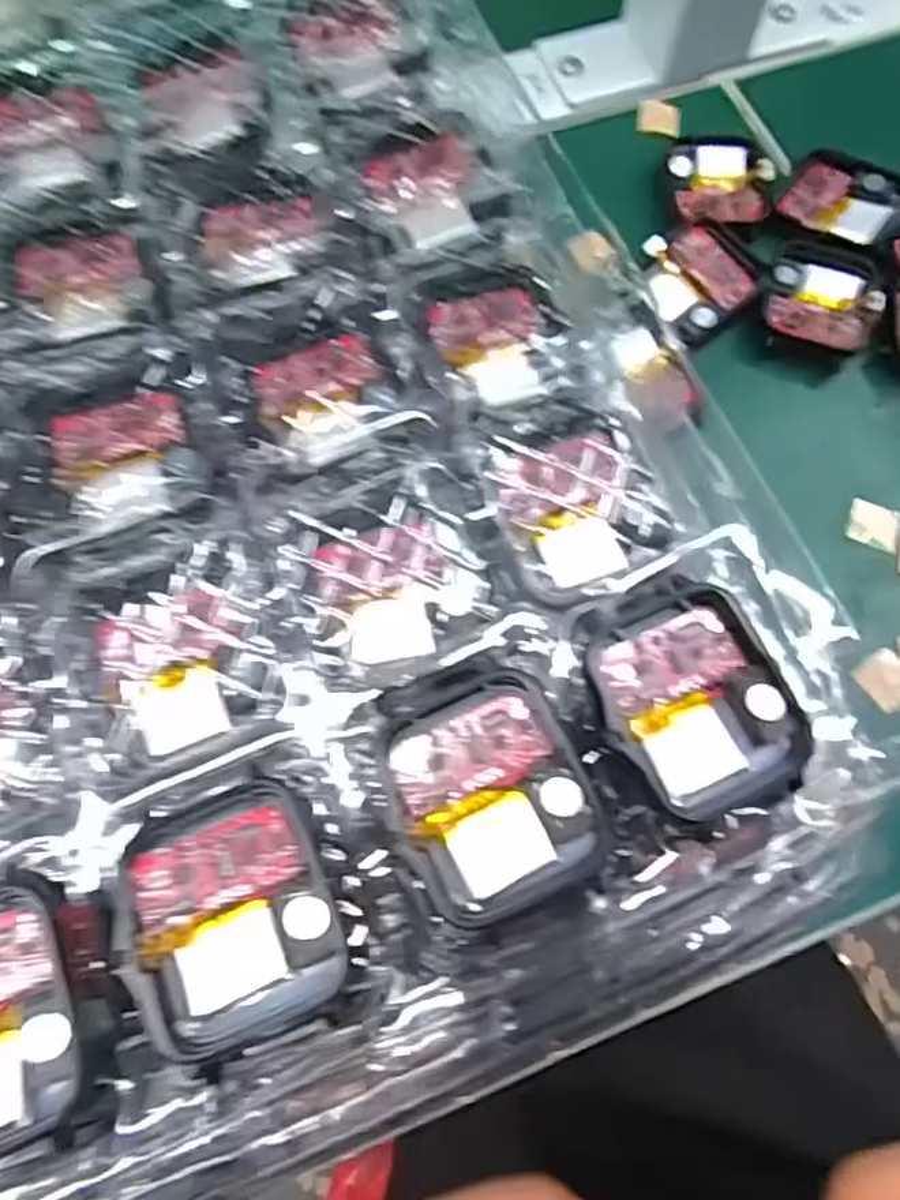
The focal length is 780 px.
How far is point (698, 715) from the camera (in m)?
0.15
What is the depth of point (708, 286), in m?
0.27
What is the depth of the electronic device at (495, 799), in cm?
15.1
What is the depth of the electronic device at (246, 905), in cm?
14.5
